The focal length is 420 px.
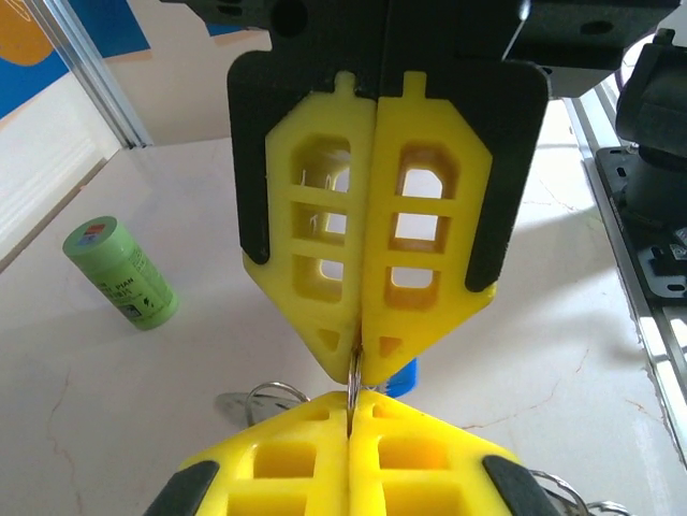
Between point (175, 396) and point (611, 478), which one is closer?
point (611, 478)

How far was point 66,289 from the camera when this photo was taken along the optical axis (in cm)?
48.9

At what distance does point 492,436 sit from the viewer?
273 mm

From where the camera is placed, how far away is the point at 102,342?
1.363 ft

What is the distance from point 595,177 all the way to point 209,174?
48.1cm

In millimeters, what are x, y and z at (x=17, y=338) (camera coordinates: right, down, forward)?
(-351, 87, 449)

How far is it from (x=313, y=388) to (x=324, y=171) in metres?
0.264

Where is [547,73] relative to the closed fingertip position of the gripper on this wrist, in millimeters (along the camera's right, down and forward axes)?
(48, -80, 9)

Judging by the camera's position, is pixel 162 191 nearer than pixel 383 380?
No

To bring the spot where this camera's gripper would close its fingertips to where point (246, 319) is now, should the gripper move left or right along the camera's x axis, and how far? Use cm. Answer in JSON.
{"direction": "left", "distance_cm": 9.3}

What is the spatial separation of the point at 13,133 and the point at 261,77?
72.0 centimetres

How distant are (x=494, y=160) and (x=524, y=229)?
0.354m

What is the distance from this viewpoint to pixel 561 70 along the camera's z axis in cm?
9.9

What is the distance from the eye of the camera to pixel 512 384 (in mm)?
295

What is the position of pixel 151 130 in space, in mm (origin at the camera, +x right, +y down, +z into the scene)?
(-365, -240, 796)

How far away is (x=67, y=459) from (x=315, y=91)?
387mm

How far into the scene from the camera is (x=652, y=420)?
259 mm

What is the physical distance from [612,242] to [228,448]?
1.270 feet

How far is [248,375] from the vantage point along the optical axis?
34.9 cm

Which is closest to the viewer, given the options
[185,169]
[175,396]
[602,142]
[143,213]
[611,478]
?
[611,478]

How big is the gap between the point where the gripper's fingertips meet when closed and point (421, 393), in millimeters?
227

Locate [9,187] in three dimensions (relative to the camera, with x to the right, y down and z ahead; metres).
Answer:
(-0.477, -0.099, 0.594)

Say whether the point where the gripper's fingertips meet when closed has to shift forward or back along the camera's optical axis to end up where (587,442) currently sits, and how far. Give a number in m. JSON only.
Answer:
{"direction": "forward", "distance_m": 0.165}

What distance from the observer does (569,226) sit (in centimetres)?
38.4

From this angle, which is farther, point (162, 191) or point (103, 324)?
point (162, 191)

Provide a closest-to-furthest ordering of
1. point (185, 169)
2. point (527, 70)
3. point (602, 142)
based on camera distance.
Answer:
1. point (527, 70)
2. point (602, 142)
3. point (185, 169)

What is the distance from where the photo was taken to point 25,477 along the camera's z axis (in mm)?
330
